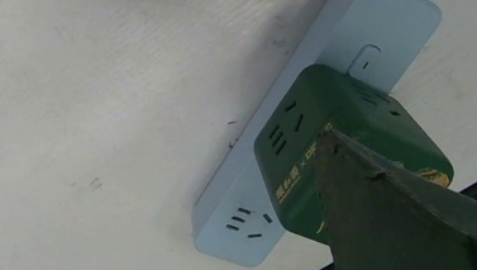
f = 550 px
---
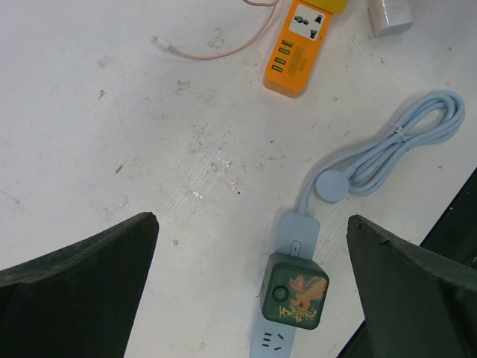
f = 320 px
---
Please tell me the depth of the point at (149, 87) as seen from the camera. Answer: 39.7 centimetres.
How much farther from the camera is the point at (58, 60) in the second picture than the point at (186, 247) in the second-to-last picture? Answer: 5.3 centimetres.
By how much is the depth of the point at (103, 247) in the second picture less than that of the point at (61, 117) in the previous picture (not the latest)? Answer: 19.0 centimetres.
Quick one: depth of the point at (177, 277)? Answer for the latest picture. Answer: 38.7 centimetres.
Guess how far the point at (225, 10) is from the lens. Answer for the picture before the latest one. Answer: 27.2 centimetres.
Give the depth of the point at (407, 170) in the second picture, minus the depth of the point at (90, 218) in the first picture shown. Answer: 5.3 centimetres.
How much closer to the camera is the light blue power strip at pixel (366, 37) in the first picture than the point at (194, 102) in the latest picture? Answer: 13.9 centimetres.
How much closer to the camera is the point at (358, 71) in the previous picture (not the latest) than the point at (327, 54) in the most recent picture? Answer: 12.9 centimetres.
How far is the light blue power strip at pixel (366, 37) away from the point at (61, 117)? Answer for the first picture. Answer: 16.3 centimetres.
